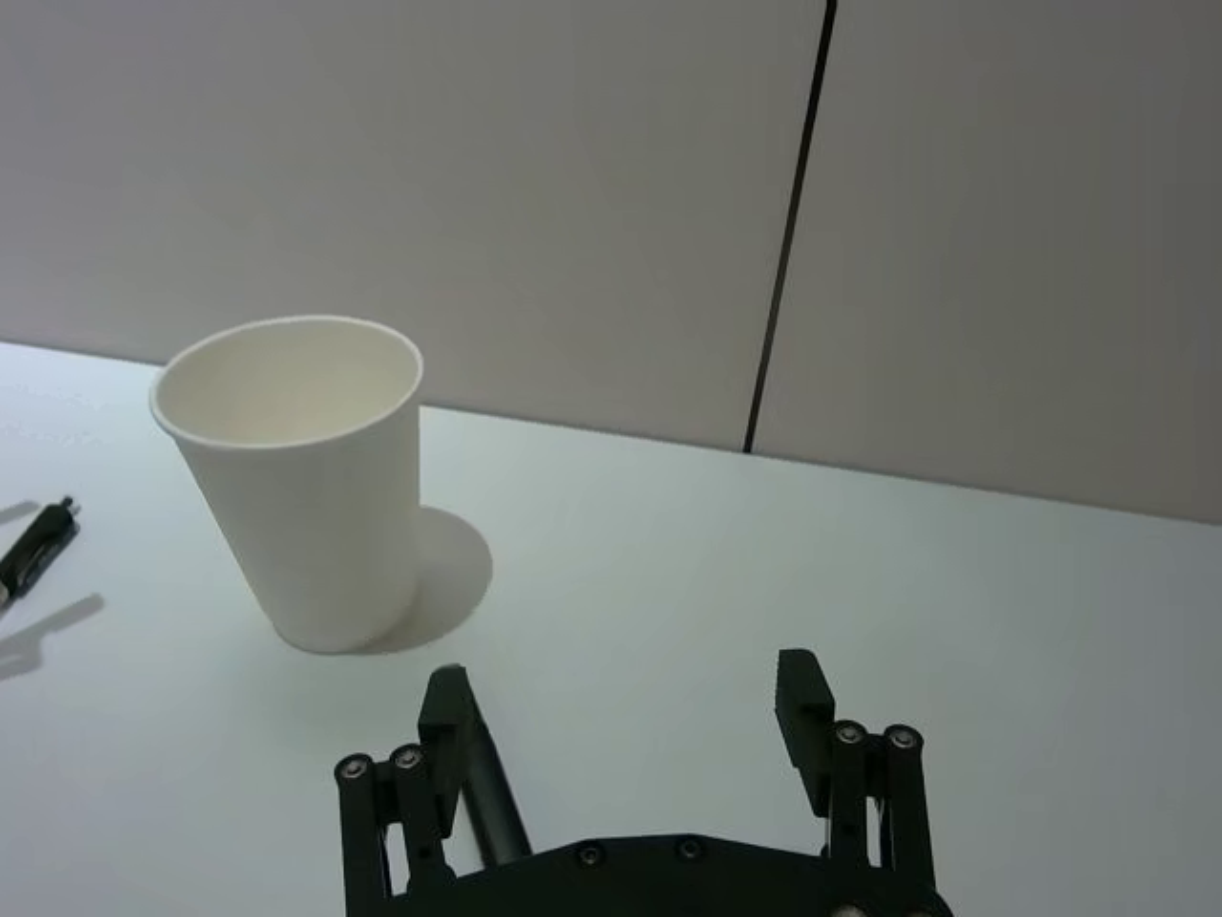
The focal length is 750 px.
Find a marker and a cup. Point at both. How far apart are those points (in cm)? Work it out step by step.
Marker: pixel (487, 803), depth ≈ 25.0 cm
Cup: pixel (294, 478), depth ≈ 24.1 cm
Difference in the image plane ≈ 12.5 cm
Depth difference = 25.0 − 24.1 = 0.9 cm
Total distance = √(difference in the image plane² + depth difference²) = √(12.5² + 0.9²) = 12.5 cm
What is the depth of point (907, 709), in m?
0.297
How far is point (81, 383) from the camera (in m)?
0.455
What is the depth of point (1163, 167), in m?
0.289
